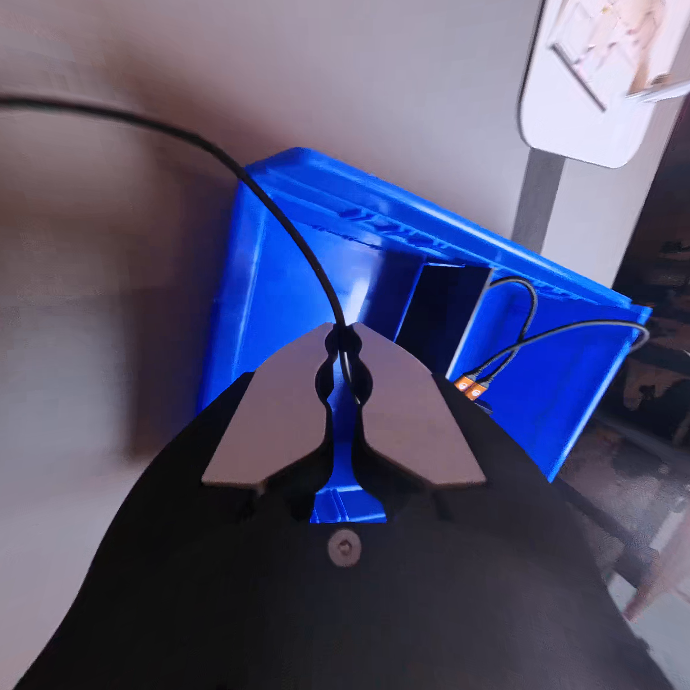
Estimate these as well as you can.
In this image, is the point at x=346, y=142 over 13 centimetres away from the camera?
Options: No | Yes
Yes
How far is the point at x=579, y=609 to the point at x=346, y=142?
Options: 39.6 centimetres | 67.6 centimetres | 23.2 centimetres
23.2 centimetres
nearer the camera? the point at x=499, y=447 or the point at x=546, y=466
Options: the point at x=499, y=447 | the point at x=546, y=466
the point at x=499, y=447
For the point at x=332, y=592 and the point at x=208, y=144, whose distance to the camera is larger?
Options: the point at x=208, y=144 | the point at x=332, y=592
the point at x=208, y=144
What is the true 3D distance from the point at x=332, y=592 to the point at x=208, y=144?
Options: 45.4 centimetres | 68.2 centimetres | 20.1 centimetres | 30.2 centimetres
20.1 centimetres
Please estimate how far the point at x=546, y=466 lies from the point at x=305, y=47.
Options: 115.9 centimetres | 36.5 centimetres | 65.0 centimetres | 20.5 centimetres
36.5 centimetres
